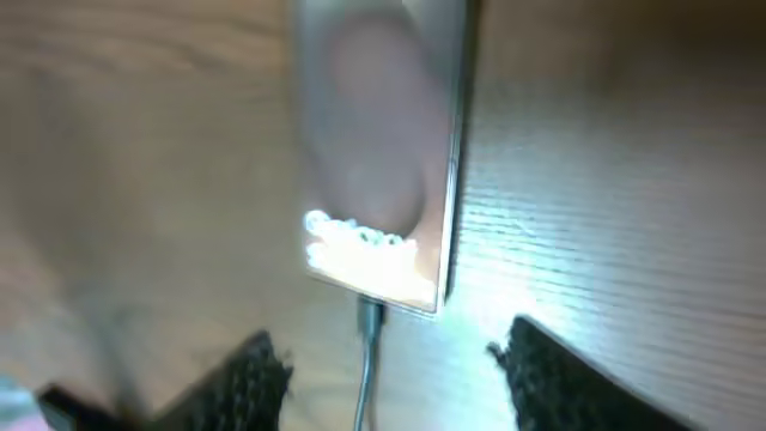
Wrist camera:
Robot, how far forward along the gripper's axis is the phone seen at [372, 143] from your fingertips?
10.0 cm
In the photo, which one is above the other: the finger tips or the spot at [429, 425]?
the finger tips
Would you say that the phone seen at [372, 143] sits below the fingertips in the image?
no
